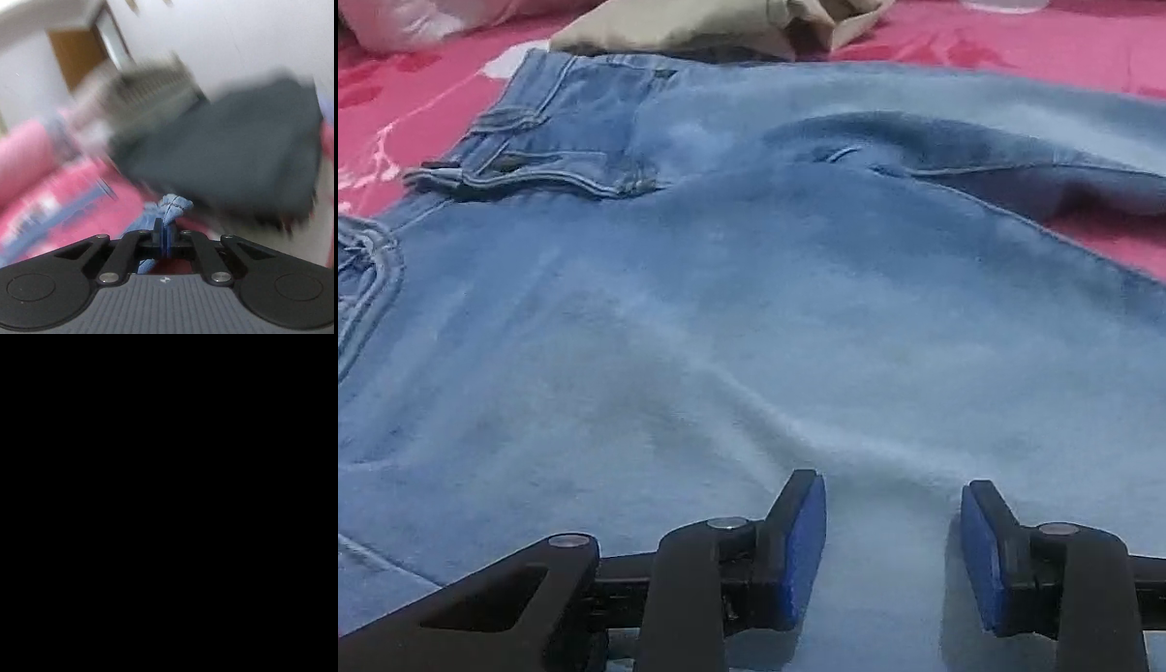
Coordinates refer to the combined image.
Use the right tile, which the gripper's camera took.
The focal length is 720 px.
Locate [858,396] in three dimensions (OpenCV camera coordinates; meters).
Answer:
(0.025, 0.014, 0.173)

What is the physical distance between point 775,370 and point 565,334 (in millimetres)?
59

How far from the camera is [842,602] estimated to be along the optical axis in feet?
0.437

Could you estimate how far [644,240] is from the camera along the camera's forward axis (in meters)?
0.233

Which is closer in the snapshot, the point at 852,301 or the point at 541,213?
the point at 852,301

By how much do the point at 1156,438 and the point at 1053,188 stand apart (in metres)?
0.125

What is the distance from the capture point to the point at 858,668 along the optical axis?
12.1 cm

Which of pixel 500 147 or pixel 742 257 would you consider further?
pixel 500 147

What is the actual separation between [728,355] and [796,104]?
0.603 feet

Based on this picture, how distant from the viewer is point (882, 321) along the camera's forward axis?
0.626ft

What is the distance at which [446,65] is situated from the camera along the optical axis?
531 millimetres

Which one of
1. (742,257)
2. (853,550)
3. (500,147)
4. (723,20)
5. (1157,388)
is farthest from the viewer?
(723,20)

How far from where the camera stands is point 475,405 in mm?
177

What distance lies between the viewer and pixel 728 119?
31.9 centimetres

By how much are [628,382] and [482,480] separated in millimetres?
44

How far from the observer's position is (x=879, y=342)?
0.611 feet

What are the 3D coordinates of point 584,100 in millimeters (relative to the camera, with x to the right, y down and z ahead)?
(-93, -124, 368)
